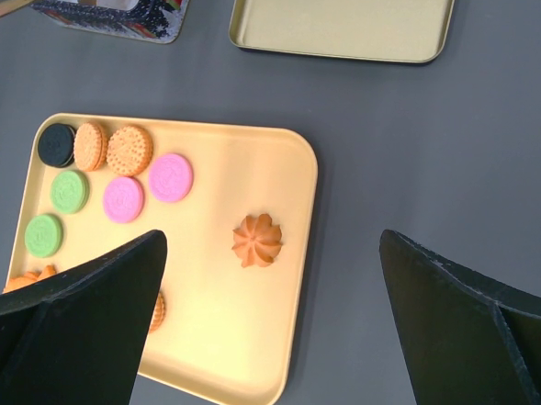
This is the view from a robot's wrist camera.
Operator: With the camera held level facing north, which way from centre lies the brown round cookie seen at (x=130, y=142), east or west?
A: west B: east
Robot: A
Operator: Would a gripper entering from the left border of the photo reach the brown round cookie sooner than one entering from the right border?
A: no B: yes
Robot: B
